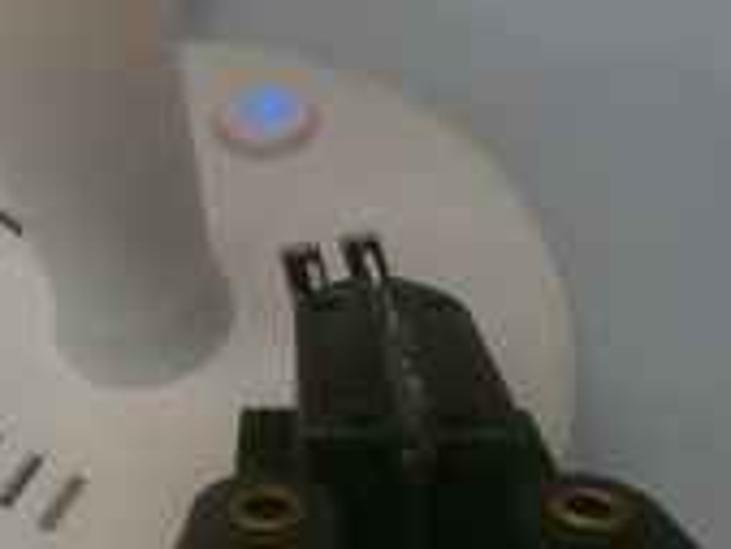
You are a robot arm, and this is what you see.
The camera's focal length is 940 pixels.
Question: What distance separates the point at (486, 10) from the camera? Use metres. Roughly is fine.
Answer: roughly 0.21 metres

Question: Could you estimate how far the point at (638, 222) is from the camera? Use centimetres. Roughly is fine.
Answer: roughly 18 centimetres

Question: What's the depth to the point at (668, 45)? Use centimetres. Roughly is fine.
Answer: roughly 21 centimetres

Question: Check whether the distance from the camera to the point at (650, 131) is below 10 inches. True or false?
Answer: true

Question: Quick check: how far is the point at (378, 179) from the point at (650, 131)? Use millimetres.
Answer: roughly 75 millimetres

